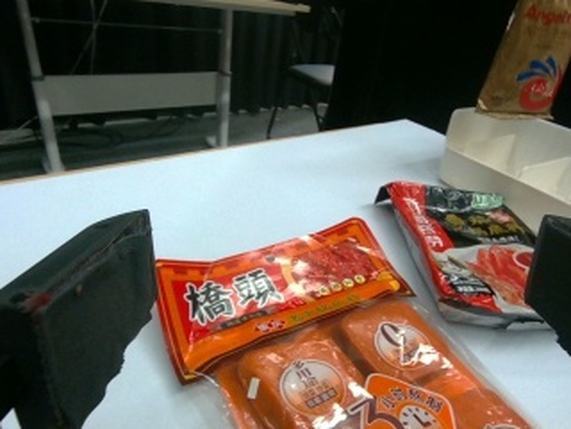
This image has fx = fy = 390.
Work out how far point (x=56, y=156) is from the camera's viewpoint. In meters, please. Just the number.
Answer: 1.54
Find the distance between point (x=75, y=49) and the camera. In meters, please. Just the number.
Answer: 1.68
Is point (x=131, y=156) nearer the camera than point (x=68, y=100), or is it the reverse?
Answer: point (x=68, y=100)
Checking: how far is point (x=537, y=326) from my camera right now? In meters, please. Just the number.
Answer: 0.27
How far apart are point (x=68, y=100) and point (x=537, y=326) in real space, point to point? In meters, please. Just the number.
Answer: 1.68
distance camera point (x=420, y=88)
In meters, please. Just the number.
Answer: 1.35
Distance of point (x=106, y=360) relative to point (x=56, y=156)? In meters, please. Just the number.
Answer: 1.72
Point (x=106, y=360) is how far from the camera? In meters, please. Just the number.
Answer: 0.07
